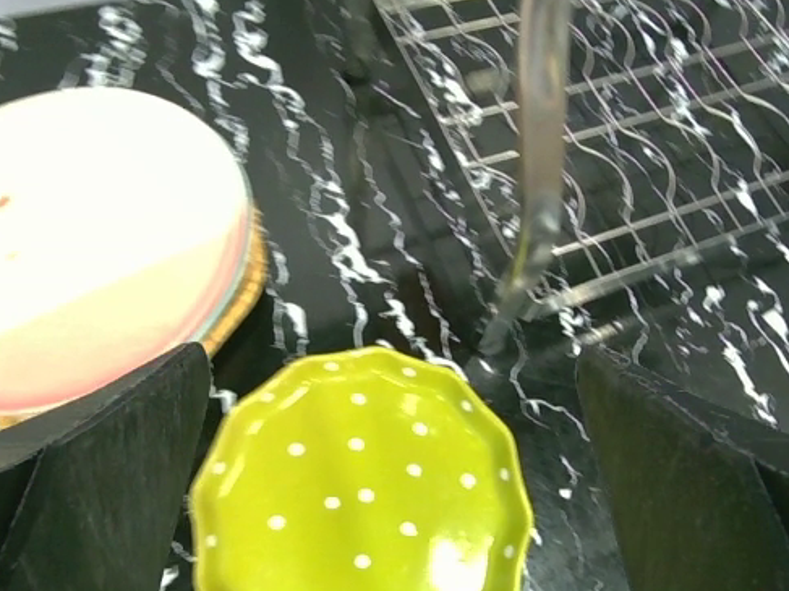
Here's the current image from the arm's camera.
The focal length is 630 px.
(1) With sorted(objs, key=lambda o: -o.x), would the pink plate at <67, 232> appear after or before a detection at the image's centre column? Return JSON.
Solution: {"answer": "after"}
(2) When adding a border on one side to centre the pink plate at <67, 232>, which side is left without a border, left or right? Return JSON.
Solution: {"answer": "right"}
